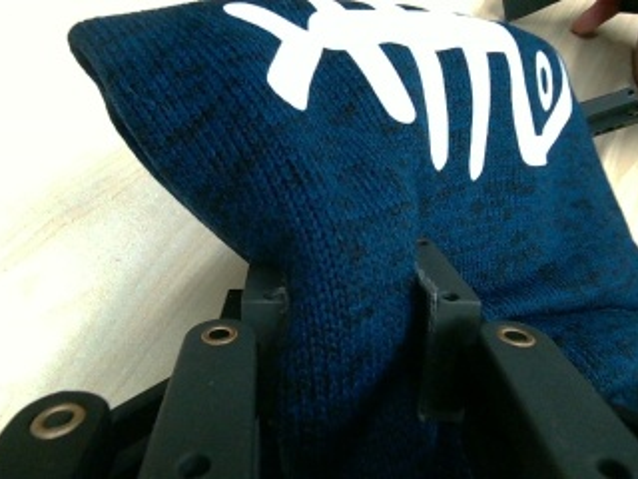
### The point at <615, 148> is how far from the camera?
I'd estimate 25.8 cm.

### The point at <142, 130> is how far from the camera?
I'd estimate 8.2 cm.

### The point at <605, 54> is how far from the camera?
I'd estimate 28.8 cm.

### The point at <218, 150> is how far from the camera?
I'd estimate 8.3 cm.

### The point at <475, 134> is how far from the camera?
I'd estimate 12.9 cm.

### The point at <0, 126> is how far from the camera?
I'd estimate 16.8 cm.

